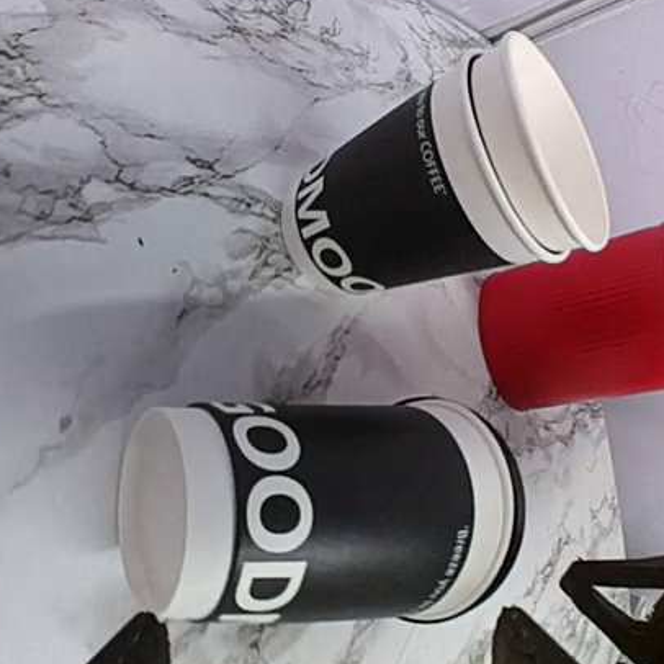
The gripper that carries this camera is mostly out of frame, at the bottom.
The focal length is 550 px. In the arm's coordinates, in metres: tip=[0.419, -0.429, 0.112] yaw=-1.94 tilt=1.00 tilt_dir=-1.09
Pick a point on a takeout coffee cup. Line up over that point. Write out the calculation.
Takeout coffee cup: at (475, 177)
Going straight down, the gripper lands at: (191, 601)
Gap right in the image ≈ 0.072 m
Gap up in the image ≈ 0.128 m
Image right, in the arm's axes = (cos(yaw), sin(yaw)) = (cos(-1.94), sin(-1.94)) = (-0.361, -0.933)
Image up, in the arm's axes = (-sin(yaw), cos(yaw)) = (0.933, -0.361)
Move = gap right · image right + gap up · image up = 0.072 · (-0.361, -0.933) + 0.128 · (0.933, -0.361) = (0.093, -0.113) m
New position = tip + move = (0.419, -0.429) + (0.093, -0.113) = (0.512, -0.542) m
Length of the move = √(0.093² + (-0.113)²) = 0.146 m
Lined up before the move (within 0.02 m)? 0.146 ≥ 0.02, so no
